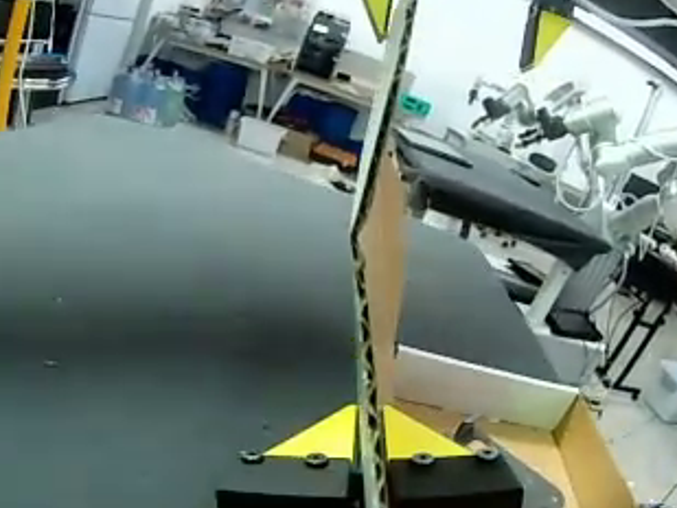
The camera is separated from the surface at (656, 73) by 4.271 m.
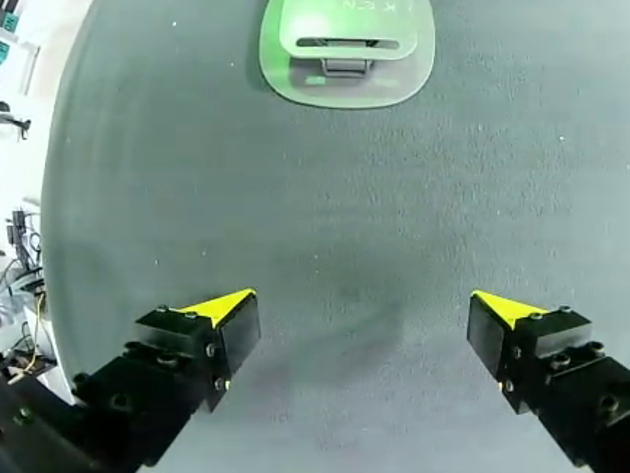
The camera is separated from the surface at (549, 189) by 0.118 m.
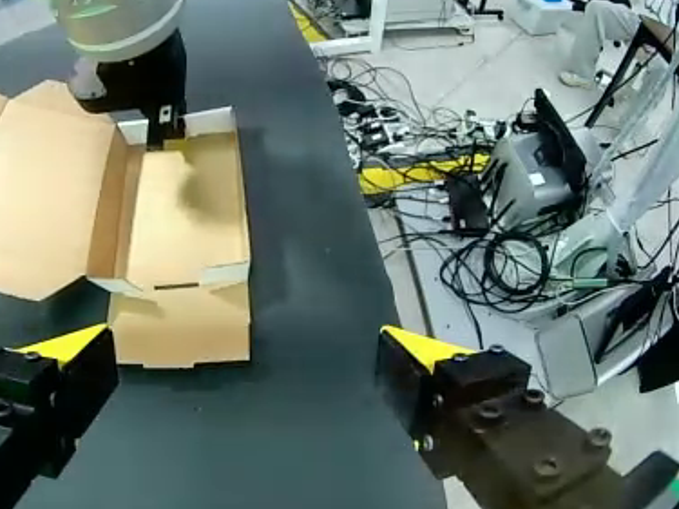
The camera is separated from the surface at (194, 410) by 0.291 m.
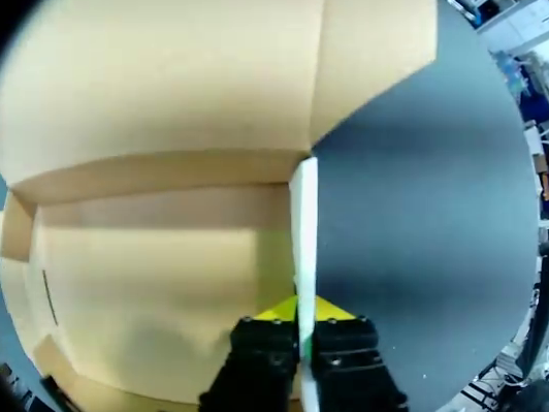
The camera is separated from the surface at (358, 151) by 0.116 m.
